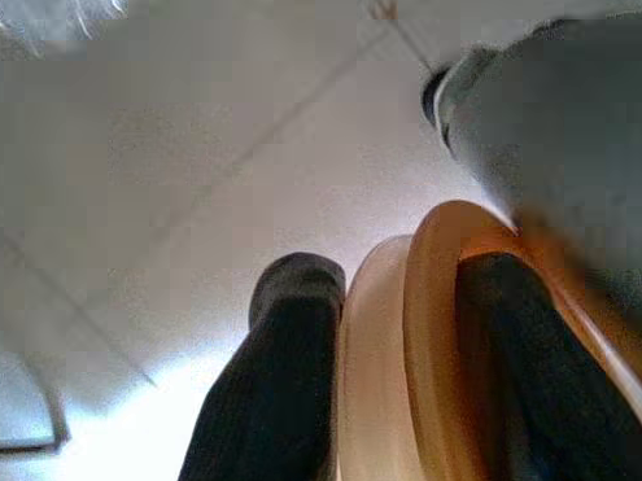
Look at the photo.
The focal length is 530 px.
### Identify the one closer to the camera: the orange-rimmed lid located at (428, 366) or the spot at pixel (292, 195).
The orange-rimmed lid located at (428, 366)

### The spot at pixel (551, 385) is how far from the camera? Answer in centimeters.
6.0 centimeters

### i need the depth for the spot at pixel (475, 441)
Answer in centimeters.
6.8 centimeters

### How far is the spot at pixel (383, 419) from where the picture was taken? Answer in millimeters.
73 millimeters

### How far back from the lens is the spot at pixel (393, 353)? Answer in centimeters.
7.8 centimeters

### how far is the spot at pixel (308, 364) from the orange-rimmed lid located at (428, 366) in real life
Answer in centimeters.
2.0 centimeters

